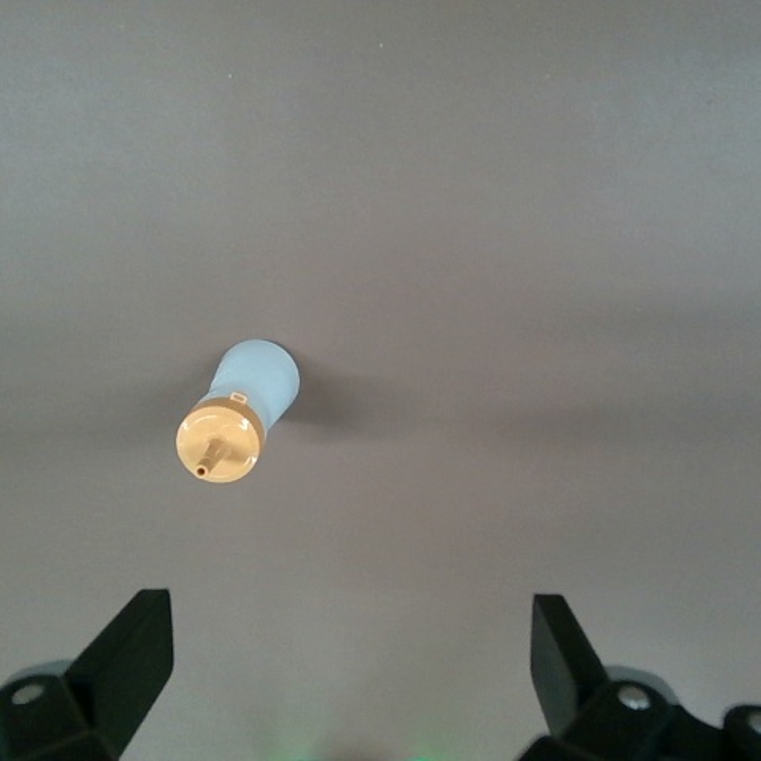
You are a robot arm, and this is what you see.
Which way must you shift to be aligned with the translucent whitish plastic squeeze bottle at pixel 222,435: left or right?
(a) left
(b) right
(a) left
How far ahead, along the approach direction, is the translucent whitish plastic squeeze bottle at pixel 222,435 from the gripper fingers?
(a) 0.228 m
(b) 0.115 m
(a) 0.228 m
